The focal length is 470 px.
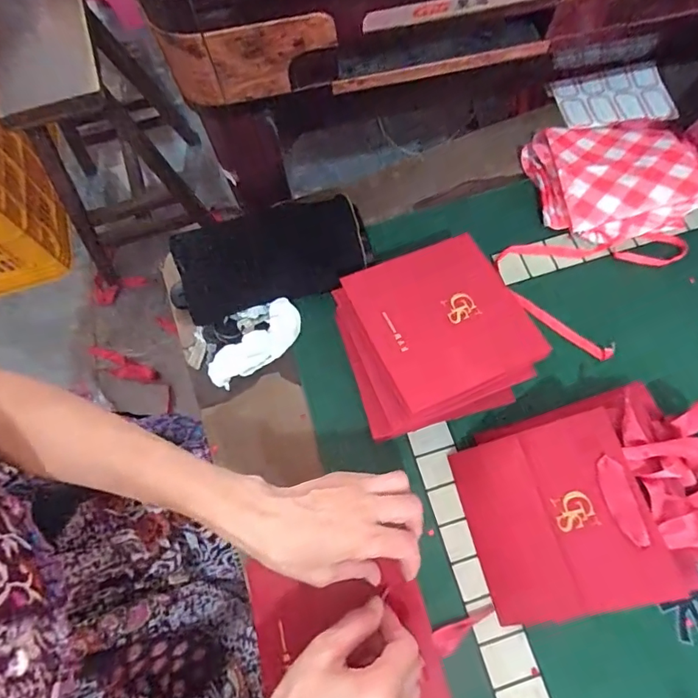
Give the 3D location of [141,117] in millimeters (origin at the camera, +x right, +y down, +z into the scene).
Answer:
(-473, -527, 1069)

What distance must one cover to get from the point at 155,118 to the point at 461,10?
0.95m

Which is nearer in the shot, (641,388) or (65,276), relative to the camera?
(641,388)

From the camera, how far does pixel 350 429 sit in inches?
17.93

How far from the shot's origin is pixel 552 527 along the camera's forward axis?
0.38 metres

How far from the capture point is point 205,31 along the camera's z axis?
0.34 metres

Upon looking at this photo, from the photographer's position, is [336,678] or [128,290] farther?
[128,290]

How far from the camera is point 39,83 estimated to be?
952mm

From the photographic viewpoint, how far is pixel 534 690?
378mm

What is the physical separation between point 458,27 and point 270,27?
166mm

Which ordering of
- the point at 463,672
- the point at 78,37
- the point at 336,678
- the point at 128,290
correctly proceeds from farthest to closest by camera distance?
the point at 128,290 → the point at 78,37 → the point at 463,672 → the point at 336,678

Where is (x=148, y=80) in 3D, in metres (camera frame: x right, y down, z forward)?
(-0.461, -0.617, 1.076)

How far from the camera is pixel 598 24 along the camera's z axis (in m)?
0.41

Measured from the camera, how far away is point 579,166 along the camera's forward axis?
497 millimetres

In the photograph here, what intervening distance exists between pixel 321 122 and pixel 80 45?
68.9cm

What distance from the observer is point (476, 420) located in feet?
1.48

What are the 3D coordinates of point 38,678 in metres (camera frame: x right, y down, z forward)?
(-0.185, 0.196, 0.293)

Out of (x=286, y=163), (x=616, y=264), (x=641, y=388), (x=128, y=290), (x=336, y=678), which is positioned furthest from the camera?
(x=128, y=290)

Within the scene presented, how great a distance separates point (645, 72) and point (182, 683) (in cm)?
85.8

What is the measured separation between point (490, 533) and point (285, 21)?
17.50 inches

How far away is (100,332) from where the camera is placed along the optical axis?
104.4 cm

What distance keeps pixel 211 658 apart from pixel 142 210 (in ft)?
2.64
